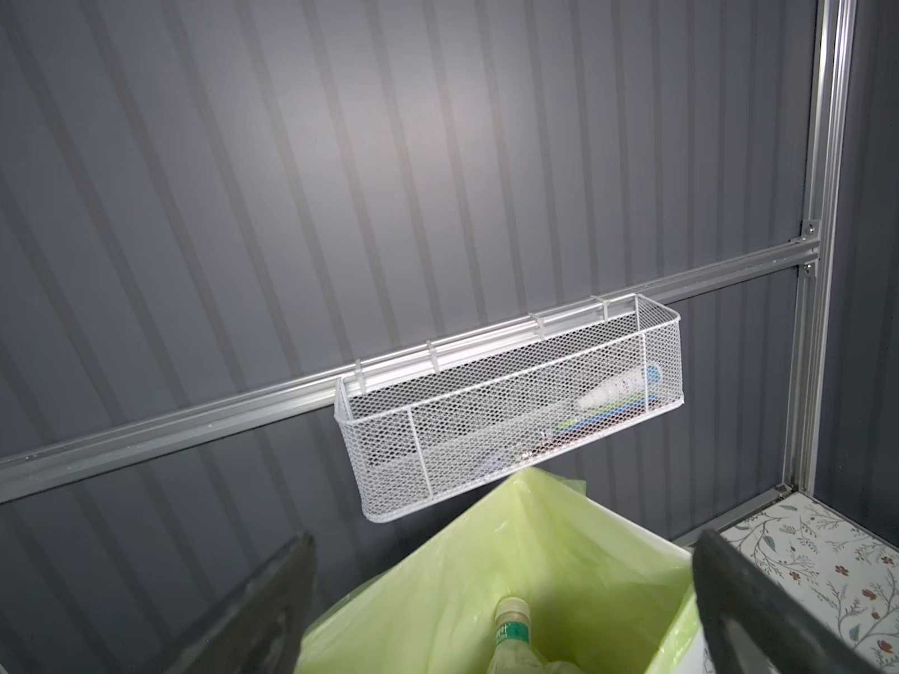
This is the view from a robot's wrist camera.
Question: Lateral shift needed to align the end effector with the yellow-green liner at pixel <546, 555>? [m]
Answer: right: 0.057 m

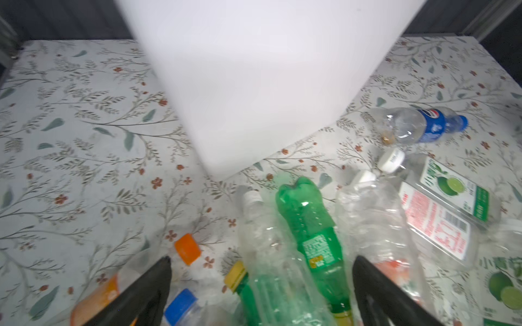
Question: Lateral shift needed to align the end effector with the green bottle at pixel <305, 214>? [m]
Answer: right: 0.057 m

